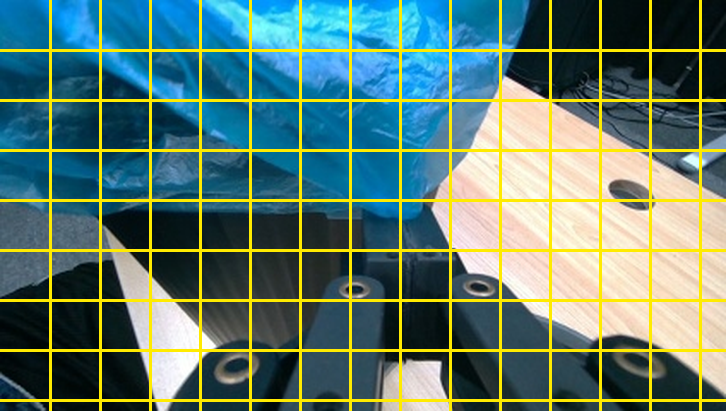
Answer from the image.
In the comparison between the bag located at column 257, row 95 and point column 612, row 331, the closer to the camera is the bag located at column 257, row 95.
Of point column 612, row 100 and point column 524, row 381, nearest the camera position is point column 524, row 381.
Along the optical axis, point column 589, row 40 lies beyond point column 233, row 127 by 148.2 cm.
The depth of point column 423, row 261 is 7.9 cm.
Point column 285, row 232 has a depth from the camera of 15.4 cm.
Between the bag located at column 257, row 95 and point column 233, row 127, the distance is 0.9 cm.
